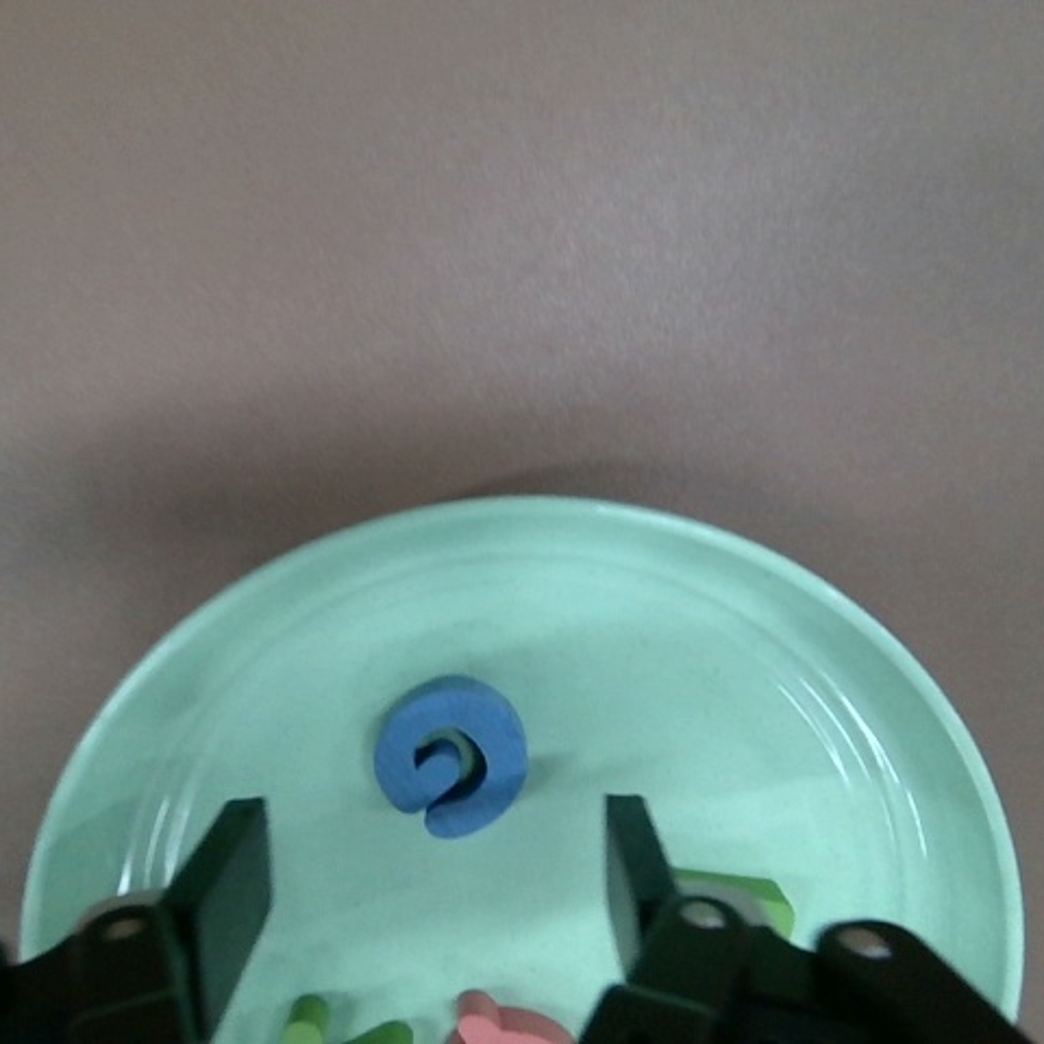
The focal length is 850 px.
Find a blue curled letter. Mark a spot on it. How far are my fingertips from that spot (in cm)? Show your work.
Where the fingertips would meet: at (434, 831), depth ≈ 16.4 cm
Blue curled letter: at (449, 755), depth ≈ 17.5 cm
Ahead = object depth − fingertip depth = 17.5 − 16.4 = 1.1 cm
Right of the fingertips ≈ 0.2 cm
Down from the fingertips ≈ -1.2 cm
Total distance = √(ahead² + right² + down²) = √(1.1² + 0.2² + (-1.2)²) = 1.6 cm
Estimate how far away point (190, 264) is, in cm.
16.8
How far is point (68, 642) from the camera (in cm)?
18.0
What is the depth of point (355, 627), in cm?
17.5
